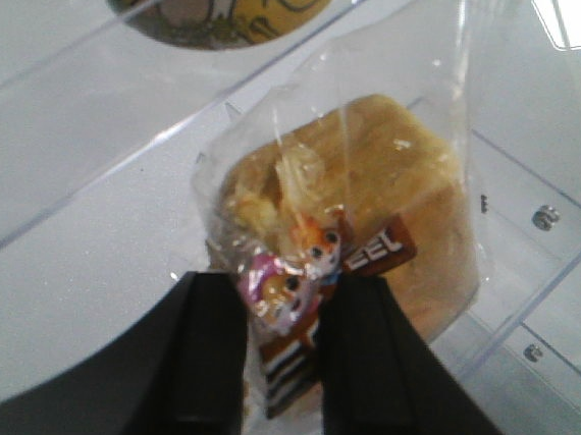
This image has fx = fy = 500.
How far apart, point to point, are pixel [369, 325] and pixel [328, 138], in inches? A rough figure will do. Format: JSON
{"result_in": 2}
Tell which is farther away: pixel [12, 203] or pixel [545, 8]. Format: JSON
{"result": "pixel [545, 8]"}
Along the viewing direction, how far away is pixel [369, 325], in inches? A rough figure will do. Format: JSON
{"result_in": 4}
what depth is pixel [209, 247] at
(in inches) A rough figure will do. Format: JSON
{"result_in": 5}
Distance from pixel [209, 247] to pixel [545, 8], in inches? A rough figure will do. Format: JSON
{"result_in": 15}
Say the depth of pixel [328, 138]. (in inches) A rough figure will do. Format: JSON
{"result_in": 5}
